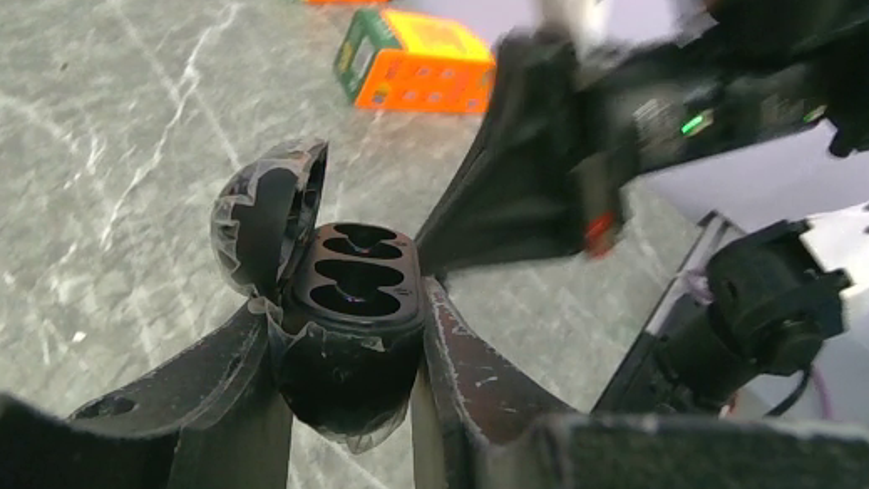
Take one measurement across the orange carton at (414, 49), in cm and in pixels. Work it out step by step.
Real size: about 9.4 cm
Edge pixels: (411, 109), (417, 14)
Apparent size = sqrt((417 - 411)^2 + (109 - 14)^2) = 95 px
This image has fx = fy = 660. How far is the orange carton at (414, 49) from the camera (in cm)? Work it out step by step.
Distance from the camera = focal length * real size / apparent size = 660 * 9.4 / 95 = 65.3 cm
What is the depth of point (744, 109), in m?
0.291
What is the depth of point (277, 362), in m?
0.093
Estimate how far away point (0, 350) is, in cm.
35.1
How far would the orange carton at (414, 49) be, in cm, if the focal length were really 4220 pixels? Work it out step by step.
Distance from the camera = focal length * real size / apparent size = 4220 * 9.4 / 95 = 417.6 cm
